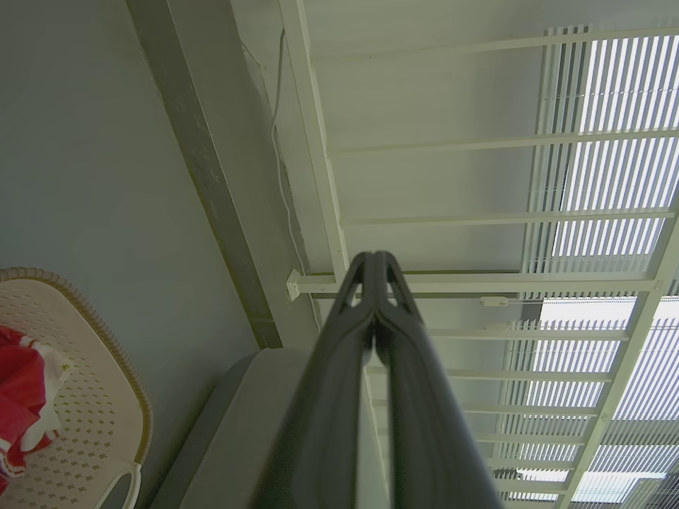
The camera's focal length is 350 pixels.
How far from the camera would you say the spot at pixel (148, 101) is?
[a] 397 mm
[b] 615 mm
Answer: [b]
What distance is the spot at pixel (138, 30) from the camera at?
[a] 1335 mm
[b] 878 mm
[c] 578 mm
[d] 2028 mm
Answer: [c]
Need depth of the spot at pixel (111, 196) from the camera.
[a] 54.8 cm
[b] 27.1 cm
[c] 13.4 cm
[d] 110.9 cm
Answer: [a]
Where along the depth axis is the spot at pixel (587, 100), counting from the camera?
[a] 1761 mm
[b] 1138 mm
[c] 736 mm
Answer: [c]
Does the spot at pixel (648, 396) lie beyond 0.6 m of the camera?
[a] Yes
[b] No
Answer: [a]
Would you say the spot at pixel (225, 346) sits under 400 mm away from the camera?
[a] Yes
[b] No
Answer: [b]
